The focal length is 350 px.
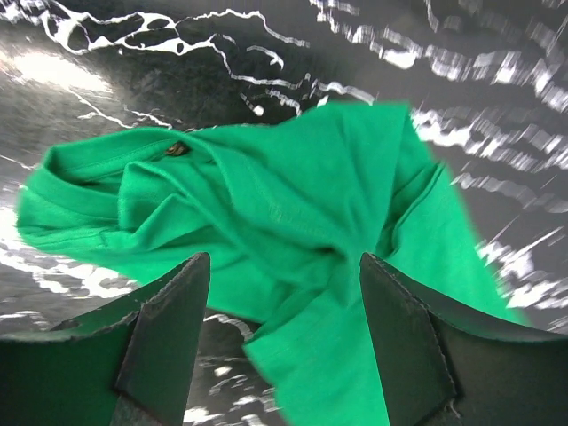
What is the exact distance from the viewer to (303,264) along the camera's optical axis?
20.2 centimetres

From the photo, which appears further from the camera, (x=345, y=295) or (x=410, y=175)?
(x=410, y=175)

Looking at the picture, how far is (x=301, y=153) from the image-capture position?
8.22 inches

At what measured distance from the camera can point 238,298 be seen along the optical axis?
24.4 centimetres

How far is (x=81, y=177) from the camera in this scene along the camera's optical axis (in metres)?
0.213

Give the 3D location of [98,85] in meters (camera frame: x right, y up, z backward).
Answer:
(-0.121, 0.084, -0.221)

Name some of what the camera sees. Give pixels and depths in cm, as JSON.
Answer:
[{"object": "green t-shirt", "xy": [293, 222], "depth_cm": 18.3}]

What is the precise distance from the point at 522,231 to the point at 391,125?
6.79 inches

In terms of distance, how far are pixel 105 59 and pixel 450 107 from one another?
25.9 centimetres

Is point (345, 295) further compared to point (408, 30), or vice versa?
point (408, 30)

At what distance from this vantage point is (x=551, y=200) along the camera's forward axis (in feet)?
1.031

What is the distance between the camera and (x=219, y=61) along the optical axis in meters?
0.238

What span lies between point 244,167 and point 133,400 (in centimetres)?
13.4

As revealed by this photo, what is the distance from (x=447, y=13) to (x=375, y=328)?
27.4cm

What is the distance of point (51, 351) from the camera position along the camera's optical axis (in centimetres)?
5.0

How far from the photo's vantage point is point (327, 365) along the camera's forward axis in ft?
0.721

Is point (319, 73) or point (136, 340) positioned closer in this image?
point (136, 340)

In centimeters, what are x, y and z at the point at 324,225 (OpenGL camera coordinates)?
(2.0, -0.5, -18.7)
